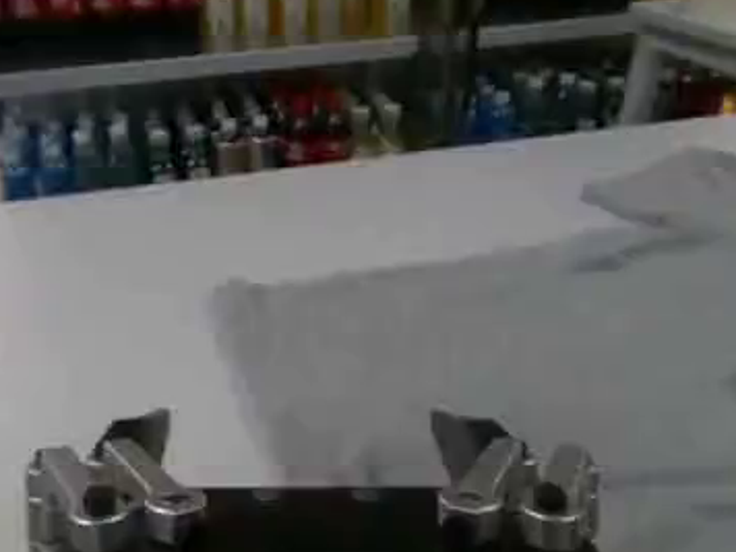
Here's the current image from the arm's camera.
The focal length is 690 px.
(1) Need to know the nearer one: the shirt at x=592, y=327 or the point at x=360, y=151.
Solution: the shirt at x=592, y=327
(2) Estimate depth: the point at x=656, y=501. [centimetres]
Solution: 34 cm
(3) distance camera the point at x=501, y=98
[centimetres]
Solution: 157 cm
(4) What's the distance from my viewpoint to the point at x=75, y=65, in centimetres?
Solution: 119 cm
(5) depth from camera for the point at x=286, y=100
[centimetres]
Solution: 143 cm
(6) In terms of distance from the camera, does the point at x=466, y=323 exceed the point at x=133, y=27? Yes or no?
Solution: no
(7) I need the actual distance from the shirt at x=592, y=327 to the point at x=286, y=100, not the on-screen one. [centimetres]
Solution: 110 cm
